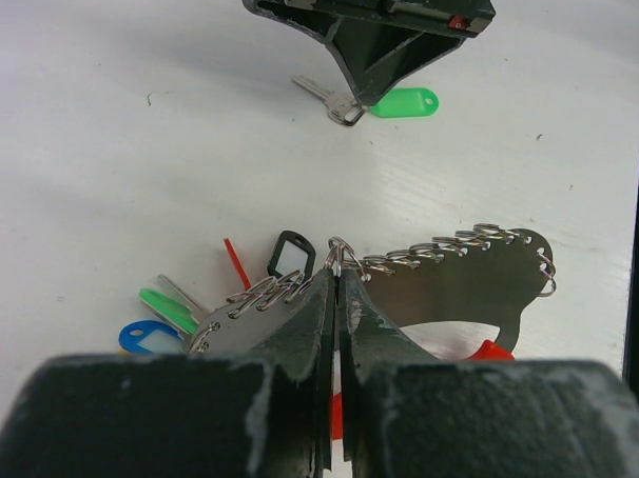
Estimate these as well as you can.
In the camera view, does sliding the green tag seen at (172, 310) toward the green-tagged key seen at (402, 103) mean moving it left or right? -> Right.
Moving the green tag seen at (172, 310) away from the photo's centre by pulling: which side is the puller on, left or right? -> Left.
